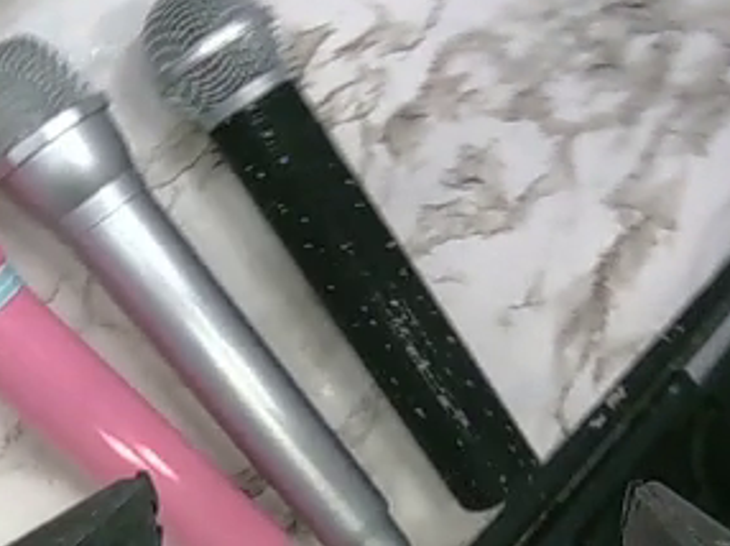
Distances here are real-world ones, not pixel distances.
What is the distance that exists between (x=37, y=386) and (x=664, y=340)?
300 mm

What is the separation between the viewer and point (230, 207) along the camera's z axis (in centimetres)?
40.4

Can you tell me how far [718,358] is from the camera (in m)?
0.497

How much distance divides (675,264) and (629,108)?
8.1cm

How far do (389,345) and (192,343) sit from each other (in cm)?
7.5

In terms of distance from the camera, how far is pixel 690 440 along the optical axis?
47.6cm

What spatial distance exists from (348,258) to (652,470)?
19.4cm

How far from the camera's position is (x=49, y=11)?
386 mm

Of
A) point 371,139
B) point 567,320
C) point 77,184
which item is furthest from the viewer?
point 567,320

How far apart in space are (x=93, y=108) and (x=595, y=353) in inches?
9.94

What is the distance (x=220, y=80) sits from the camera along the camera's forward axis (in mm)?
368

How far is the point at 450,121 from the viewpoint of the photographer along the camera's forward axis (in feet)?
1.487

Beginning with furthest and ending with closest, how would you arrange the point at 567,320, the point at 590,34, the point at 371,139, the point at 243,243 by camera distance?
the point at 590,34
the point at 567,320
the point at 371,139
the point at 243,243

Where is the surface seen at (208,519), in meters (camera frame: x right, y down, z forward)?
(-0.055, 0.087, 0.348)

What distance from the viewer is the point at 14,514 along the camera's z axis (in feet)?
1.155

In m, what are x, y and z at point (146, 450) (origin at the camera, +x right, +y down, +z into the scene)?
(-0.074, 0.061, 0.342)

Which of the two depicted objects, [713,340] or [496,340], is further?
[713,340]

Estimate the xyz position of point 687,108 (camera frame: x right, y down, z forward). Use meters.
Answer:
(0.167, -0.084, 0.516)

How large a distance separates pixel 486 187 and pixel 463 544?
16.0 cm

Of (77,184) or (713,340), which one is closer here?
(77,184)

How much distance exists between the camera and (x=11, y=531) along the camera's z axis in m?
0.351

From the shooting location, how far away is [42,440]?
36.0cm

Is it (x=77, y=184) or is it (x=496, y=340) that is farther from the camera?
(x=496, y=340)
